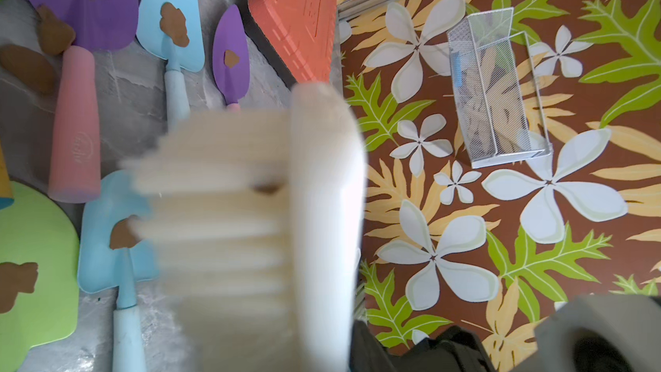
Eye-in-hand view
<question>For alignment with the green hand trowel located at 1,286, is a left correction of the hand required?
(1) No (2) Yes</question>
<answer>(2) Yes</answer>
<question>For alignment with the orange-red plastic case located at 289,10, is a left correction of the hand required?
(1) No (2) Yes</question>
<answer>(2) Yes</answer>
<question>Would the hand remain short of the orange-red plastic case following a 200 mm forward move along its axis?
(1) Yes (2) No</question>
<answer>(1) Yes</answer>
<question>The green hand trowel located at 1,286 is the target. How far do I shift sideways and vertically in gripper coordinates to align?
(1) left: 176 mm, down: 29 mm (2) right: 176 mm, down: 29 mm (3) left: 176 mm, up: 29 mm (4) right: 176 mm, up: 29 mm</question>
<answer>(1) left: 176 mm, down: 29 mm</answer>
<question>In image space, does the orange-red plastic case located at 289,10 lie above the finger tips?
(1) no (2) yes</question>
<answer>(2) yes</answer>
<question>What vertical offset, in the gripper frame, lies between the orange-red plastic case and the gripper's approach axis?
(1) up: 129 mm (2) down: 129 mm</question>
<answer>(1) up: 129 mm</answer>
